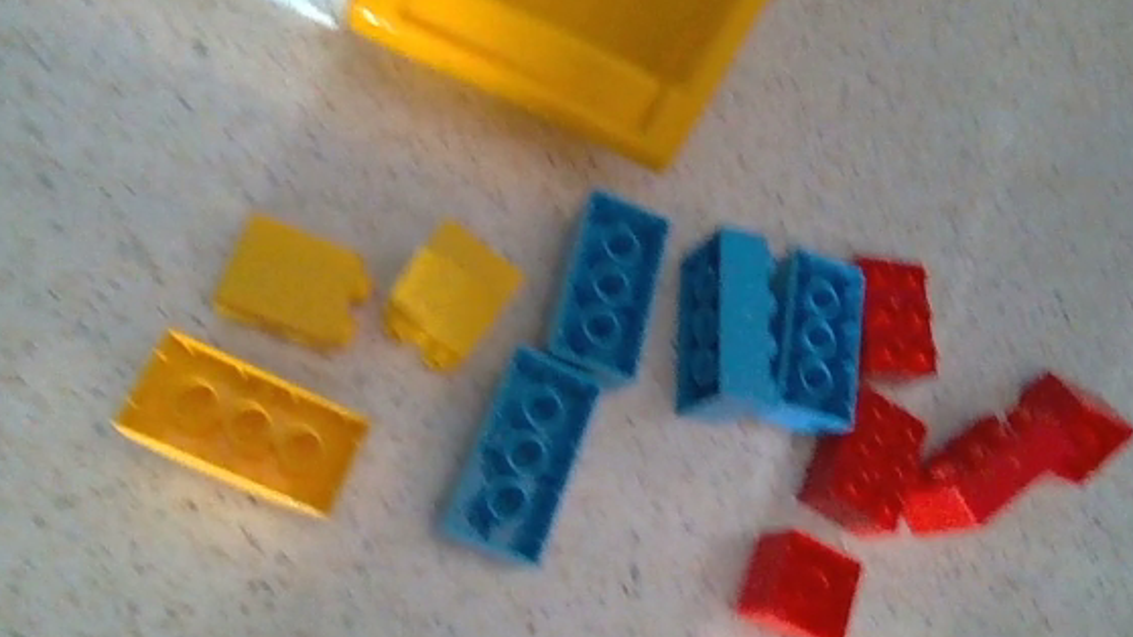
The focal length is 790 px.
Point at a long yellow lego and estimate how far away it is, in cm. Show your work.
Pixel: (240, 420)
Opposite edges: (137, 377), (345, 474)
Apparent size = √((345 − 137)² + (474 − 377)²) = 230 px
Physical size ≈ 6.3 cm
Depth = focal length × physical size / apparent size = 790 × 6.3 / 230 = 21.6 cm
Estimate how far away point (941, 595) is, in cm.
30.8
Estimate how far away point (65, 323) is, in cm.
23.6
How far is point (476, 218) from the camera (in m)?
0.285
